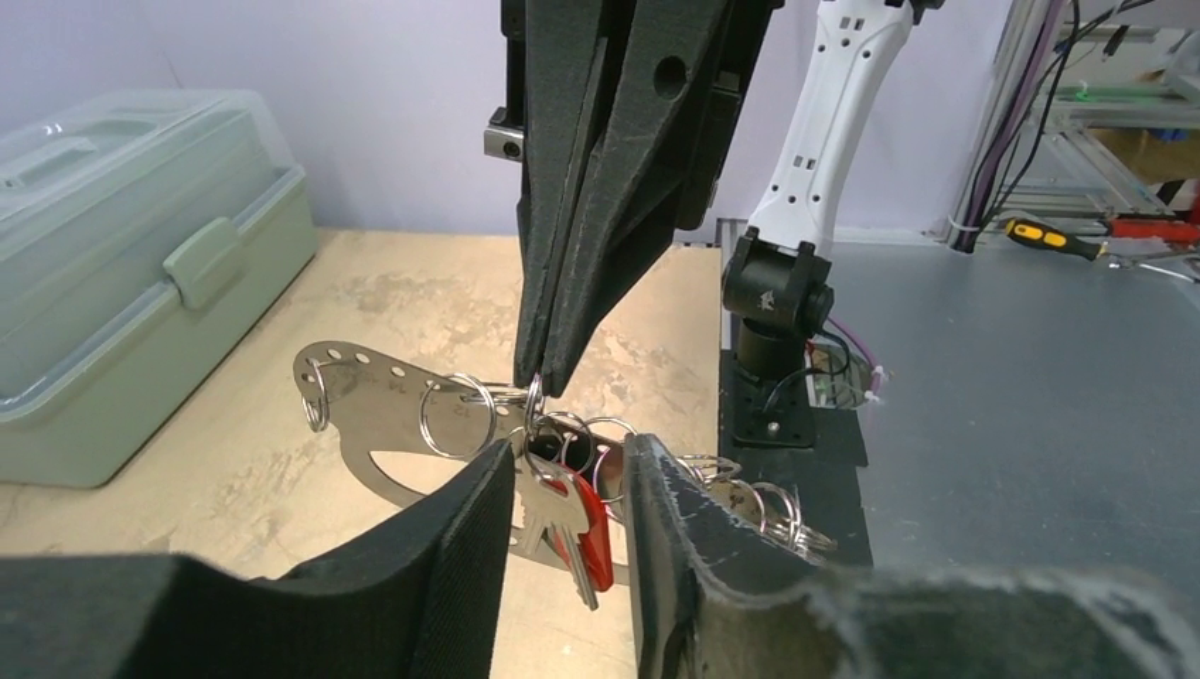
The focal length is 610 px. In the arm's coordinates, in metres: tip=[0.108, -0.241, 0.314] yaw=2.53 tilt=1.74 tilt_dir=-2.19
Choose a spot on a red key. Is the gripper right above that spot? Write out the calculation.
Red key: at (593, 541)
Going straight down, the gripper lands at: (580, 476)
Gap right in the image ≈ 0.002 m
Gap up in the image ≈ -0.006 m
Image right, in the arm's axes = (cos(yaw), sin(yaw)) = (cos(2.53), sin(2.53)) = (-0.819, 0.574)
Image up, in the arm's axes = (-sin(yaw), cos(yaw)) = (-0.574, -0.819)
Move = gap right · image right + gap up · image up = 0.002 · (-0.819, 0.574) + (-0.006) · (-0.574, -0.819) = (0.002, 0.006) m
Target = tip + move = (0.108, -0.241) + (0.002, 0.006) = (0.110, -0.235) m
Distance to move = √(0.002² + 0.006²) = 0.006 m
Lined up (within 0.02 m)? 0.006 < 0.02, so yes
